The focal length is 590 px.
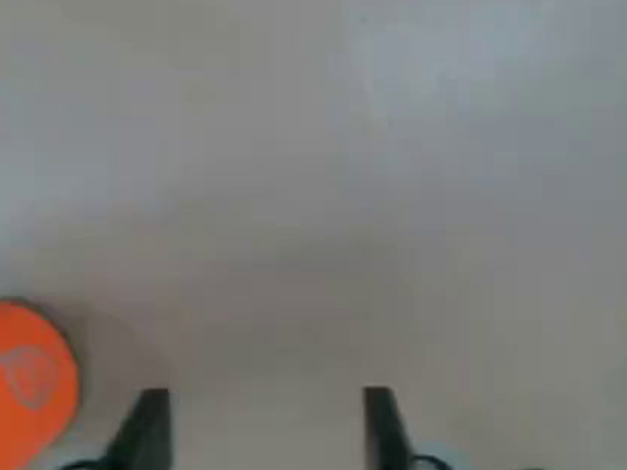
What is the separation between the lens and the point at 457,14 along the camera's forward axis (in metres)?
0.584

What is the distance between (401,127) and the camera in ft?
1.994

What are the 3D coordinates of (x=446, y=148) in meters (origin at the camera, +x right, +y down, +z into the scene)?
(0.138, -0.090, 0.608)

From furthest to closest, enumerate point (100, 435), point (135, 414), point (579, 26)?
point (100, 435), point (579, 26), point (135, 414)

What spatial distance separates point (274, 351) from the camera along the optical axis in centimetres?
66.2

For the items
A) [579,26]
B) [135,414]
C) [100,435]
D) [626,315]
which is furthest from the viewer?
[100,435]

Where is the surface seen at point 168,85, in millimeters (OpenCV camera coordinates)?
(-157, -162, 622)

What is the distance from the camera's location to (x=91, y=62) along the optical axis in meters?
0.625

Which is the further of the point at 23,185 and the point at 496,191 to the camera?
the point at 23,185

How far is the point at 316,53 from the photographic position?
60.3cm

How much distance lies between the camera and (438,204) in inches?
24.34

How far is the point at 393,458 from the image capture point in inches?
4.51

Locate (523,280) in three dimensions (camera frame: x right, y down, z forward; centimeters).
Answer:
(22.1, 4.7, 62.4)

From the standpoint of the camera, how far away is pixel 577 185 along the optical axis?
0.602 metres

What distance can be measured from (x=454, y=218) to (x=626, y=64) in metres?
0.228

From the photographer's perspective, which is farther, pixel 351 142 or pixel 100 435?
pixel 100 435

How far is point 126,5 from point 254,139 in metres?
0.201

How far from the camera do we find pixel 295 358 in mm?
661

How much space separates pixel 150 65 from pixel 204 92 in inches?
2.64

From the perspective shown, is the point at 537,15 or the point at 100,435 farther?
the point at 100,435

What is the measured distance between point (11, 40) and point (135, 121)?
0.550 ft

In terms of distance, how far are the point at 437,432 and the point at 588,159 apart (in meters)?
0.335

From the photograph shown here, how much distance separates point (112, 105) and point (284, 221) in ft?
0.751
